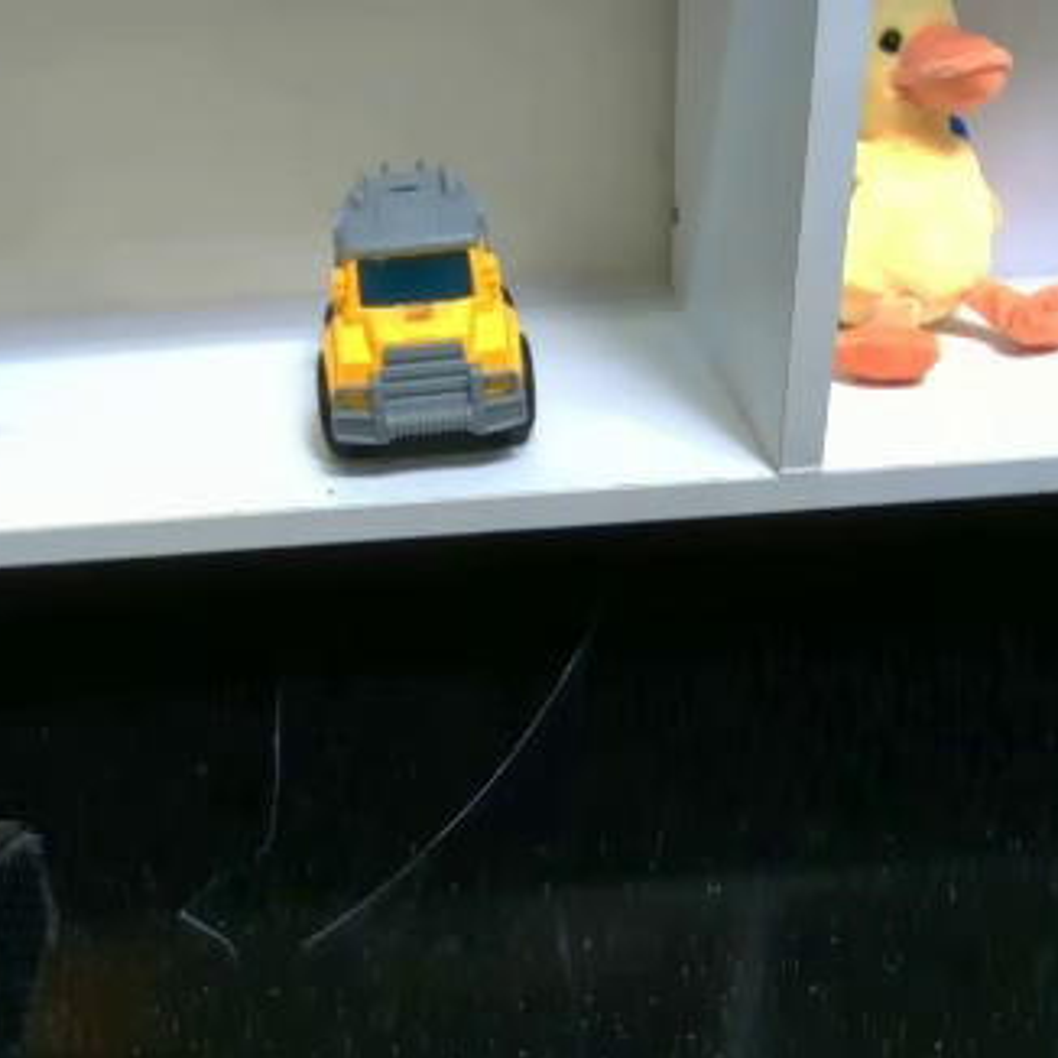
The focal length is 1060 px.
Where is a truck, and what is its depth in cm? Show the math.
Location: (423, 316)
Endpoints: (326, 311), (514, 311)
Size in pixels = 514 - 326 = 188 px
Physical size: about 5.7 cm
Distance = focal length * physical size / size in pixels = 1060 * 5.7 / 188 = 32.1 cm
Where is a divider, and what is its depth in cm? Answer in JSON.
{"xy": [757, 225], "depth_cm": 30.6}
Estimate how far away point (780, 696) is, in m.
0.365
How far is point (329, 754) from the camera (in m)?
0.354
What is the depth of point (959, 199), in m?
0.341
